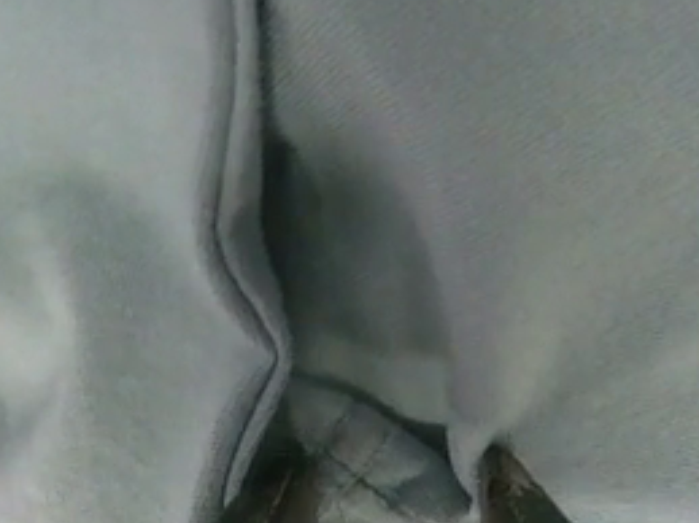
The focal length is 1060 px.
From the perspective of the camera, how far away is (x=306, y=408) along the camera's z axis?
153mm

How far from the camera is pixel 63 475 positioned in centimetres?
16.5

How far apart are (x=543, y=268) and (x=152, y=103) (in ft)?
0.174

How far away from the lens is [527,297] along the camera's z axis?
0.130 m

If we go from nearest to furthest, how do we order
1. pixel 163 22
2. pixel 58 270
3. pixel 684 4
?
pixel 684 4 → pixel 163 22 → pixel 58 270

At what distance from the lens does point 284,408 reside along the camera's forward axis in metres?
0.153

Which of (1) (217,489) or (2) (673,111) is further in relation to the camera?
(1) (217,489)

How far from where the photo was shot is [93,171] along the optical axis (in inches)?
5.69

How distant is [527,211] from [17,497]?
100 mm

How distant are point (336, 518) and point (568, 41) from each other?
0.081 m

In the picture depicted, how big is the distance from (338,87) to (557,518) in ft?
0.184

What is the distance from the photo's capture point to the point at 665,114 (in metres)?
0.115

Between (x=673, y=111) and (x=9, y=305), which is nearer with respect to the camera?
(x=673, y=111)

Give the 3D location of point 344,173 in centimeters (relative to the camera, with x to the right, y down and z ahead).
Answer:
(-0.1, -1.1, 13.4)

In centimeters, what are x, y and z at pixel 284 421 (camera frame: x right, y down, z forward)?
(-0.9, 2.4, 15.4)

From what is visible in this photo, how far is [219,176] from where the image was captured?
0.135m

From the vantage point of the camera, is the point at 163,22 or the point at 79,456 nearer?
the point at 163,22

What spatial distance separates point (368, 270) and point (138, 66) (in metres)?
0.039

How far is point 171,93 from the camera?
0.437ft

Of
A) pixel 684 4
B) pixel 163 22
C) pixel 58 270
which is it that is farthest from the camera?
pixel 58 270

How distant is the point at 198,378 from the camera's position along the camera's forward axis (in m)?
0.149

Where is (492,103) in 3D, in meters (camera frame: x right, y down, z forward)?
(0.016, -0.018, 0.121)

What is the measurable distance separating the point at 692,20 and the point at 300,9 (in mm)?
43
